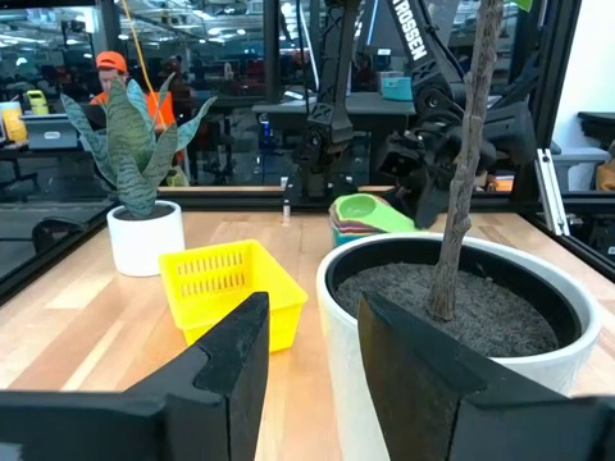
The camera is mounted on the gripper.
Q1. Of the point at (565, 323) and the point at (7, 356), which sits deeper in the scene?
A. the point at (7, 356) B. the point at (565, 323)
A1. A. the point at (7, 356)

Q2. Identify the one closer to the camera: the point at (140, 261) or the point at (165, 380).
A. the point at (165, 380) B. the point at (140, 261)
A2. A. the point at (165, 380)

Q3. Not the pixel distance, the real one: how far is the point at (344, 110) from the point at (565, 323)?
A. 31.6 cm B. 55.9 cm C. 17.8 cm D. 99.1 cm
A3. B. 55.9 cm

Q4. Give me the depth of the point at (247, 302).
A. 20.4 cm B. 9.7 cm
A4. B. 9.7 cm

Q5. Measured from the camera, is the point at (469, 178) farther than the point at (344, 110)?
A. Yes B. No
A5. B. No

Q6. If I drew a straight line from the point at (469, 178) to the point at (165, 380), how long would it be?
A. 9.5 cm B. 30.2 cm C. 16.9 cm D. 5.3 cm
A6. C. 16.9 cm

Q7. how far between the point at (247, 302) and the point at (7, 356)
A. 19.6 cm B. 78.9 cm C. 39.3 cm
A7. C. 39.3 cm

